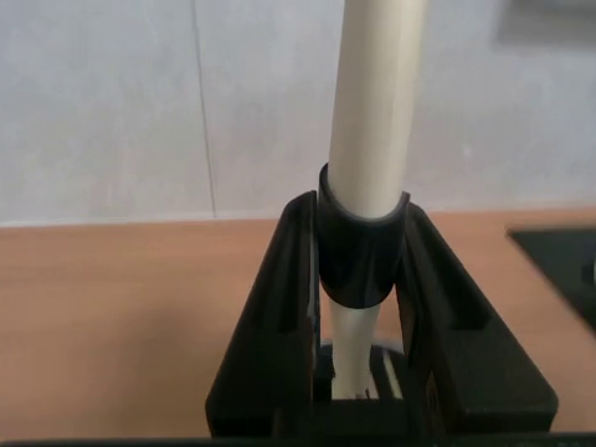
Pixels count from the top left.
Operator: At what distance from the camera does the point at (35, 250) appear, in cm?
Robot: 61.3 cm.
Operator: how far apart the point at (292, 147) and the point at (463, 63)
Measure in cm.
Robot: 28.1 cm.
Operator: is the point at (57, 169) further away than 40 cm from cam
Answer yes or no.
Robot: Yes.
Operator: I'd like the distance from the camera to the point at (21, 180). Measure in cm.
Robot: 65.4 cm.
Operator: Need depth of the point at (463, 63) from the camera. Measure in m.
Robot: 0.564 m.
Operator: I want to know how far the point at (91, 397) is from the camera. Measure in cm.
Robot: 43.2 cm.
